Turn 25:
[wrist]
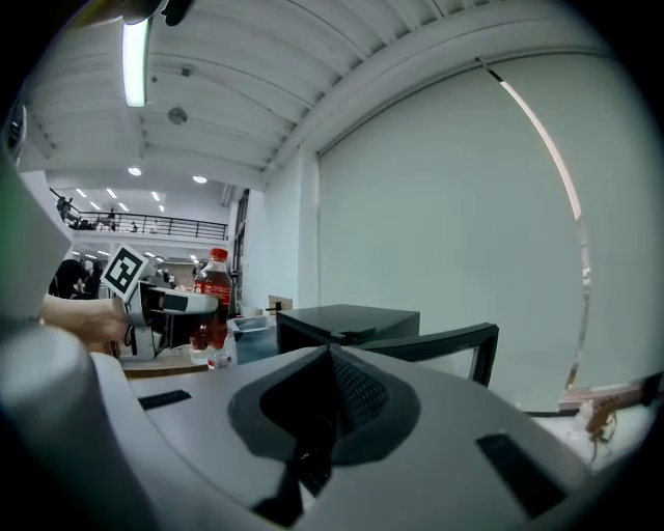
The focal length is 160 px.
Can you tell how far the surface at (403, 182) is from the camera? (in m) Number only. 0.837
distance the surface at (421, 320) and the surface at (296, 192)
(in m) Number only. 1.433
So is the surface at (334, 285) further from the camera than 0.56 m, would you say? yes
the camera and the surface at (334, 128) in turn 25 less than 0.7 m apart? no
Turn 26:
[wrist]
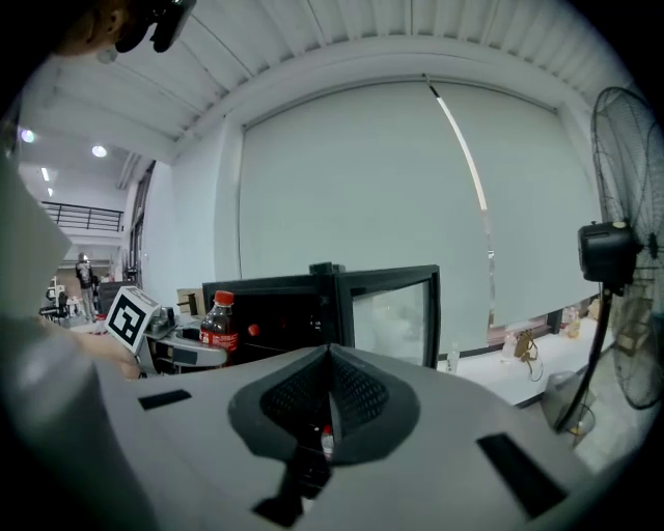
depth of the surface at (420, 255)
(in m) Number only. 0.789
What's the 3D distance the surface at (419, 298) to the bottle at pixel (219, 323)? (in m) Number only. 0.429
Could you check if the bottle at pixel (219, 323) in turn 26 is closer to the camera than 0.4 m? yes
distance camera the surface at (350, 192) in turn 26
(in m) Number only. 0.878
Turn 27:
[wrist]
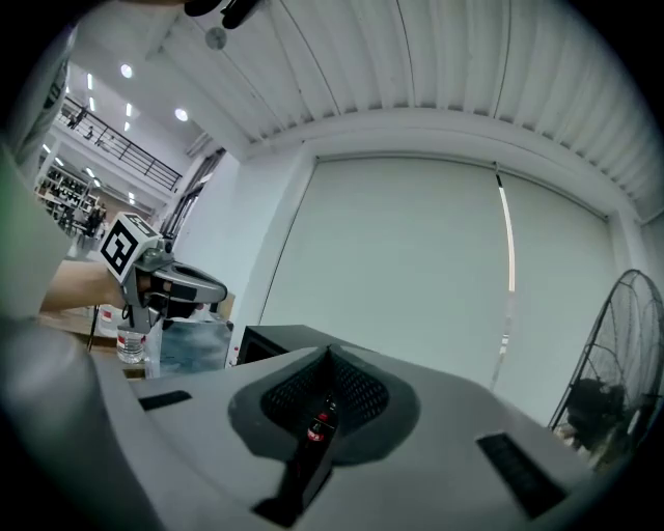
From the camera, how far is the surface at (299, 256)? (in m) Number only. 1.213
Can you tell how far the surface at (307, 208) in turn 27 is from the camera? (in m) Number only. 1.317
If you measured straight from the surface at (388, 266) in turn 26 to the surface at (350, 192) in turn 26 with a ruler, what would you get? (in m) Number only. 0.486
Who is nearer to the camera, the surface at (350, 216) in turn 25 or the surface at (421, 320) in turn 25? surface at (421, 320) in turn 25
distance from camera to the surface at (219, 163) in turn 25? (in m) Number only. 1.616
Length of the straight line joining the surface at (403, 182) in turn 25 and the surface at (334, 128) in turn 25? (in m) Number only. 0.947
